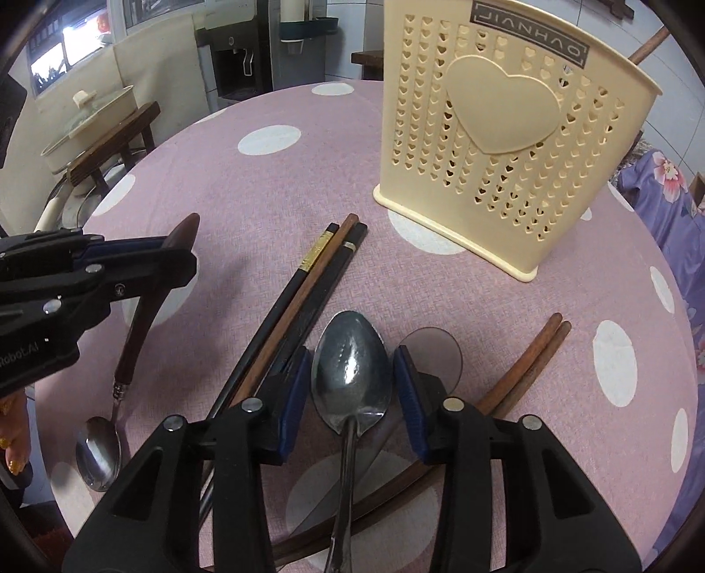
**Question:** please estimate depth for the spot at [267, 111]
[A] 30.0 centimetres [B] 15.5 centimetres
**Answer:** A

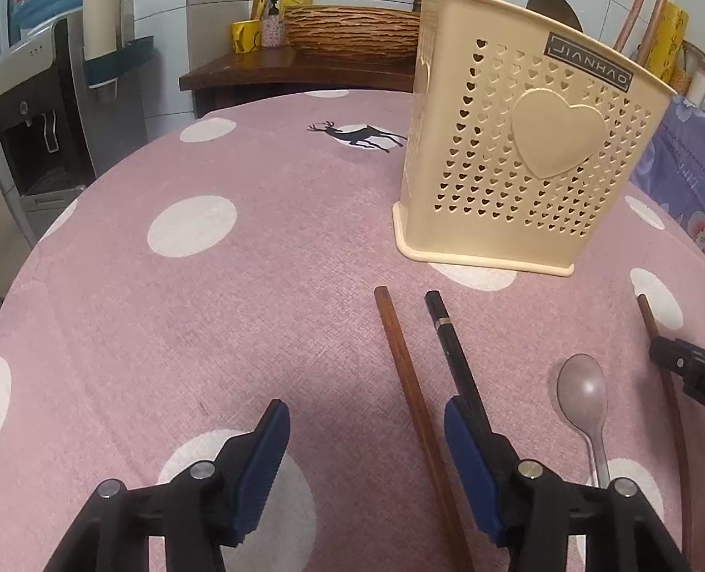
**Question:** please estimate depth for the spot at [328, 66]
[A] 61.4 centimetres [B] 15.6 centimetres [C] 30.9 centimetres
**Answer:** A

